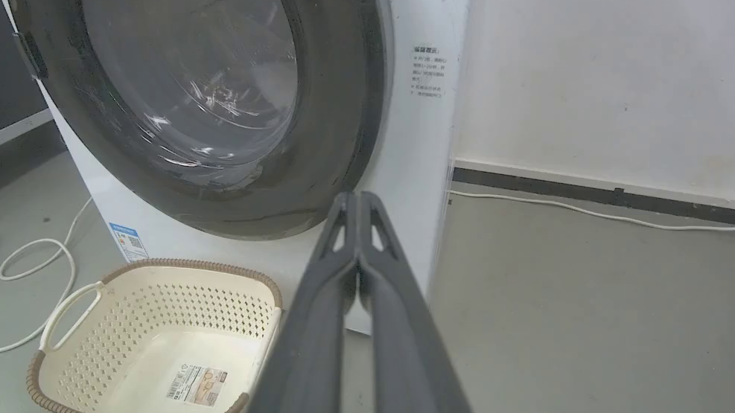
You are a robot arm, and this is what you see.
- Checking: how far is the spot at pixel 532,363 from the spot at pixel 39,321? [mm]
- 903 millimeters
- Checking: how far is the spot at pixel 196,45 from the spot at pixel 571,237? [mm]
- 842 millimeters
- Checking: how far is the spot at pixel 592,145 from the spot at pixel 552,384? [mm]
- 549 millimeters
